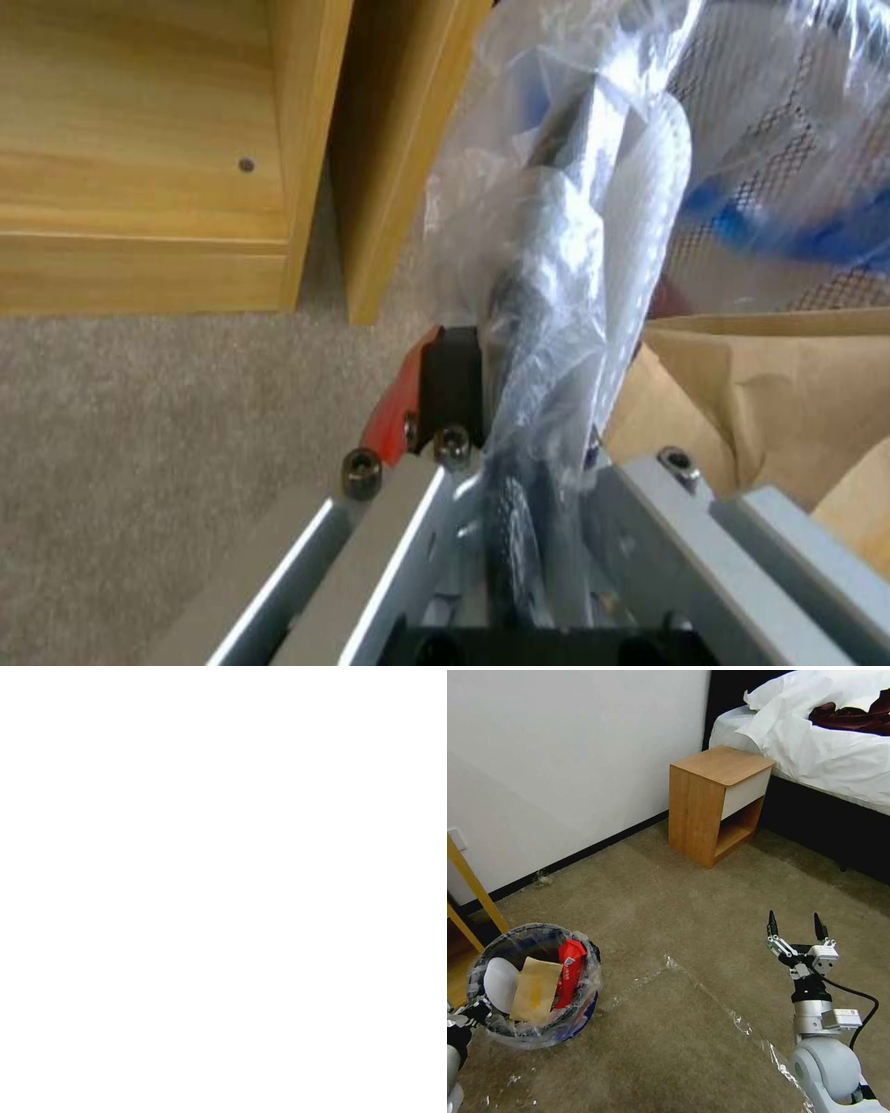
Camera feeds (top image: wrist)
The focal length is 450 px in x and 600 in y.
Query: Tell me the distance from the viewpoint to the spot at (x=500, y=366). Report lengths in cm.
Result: 10.6 centimeters
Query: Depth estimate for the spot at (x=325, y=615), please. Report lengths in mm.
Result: 63 millimeters
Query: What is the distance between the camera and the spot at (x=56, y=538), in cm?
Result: 33.4 centimeters
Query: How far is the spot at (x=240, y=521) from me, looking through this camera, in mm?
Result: 388 millimeters
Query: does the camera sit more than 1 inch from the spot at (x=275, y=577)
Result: Yes
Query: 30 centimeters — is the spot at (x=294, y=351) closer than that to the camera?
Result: No
